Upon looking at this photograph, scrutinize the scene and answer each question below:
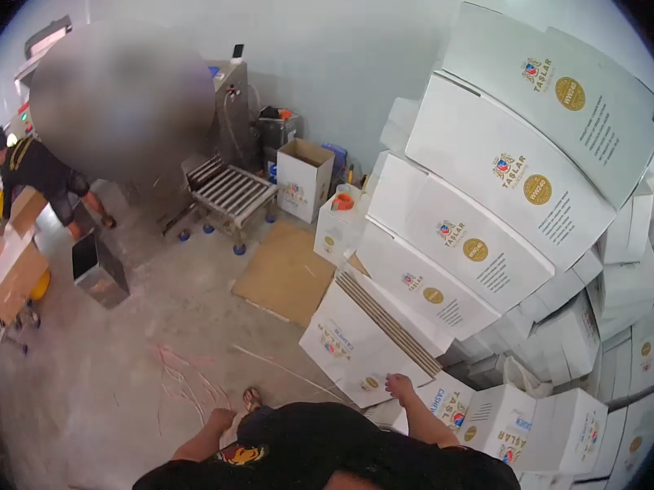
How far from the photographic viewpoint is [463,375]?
125.7cm

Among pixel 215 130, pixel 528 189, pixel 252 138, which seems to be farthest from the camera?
pixel 252 138

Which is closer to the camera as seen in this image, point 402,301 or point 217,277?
point 402,301

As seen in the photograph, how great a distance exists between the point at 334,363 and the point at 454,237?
0.914 m

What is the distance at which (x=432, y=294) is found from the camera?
0.810 m

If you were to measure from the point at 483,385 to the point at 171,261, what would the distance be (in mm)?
2281

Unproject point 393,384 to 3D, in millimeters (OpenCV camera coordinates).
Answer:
(214, 436, 681)

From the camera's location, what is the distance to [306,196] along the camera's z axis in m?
1.877

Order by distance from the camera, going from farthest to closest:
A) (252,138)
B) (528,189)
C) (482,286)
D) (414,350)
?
(252,138) > (414,350) > (482,286) > (528,189)

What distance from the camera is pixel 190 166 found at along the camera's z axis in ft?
5.350

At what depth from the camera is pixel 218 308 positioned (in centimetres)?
157.7

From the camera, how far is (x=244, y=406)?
3.729 ft

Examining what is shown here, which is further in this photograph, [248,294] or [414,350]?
[248,294]

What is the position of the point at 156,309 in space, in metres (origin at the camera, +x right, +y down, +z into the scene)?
(-1.261, 0.473, 1.503)

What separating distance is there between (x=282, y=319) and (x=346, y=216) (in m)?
0.761

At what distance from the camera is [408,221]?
73.7cm

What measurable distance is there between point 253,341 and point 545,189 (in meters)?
1.611

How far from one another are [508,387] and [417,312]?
0.615 meters

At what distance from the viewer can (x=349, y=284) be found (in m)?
1.038

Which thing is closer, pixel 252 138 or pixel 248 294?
pixel 248 294

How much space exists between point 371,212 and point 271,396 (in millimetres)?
1116

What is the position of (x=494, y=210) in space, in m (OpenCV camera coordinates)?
(0.431, -0.091, 0.537)

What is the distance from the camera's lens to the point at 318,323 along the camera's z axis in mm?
1251
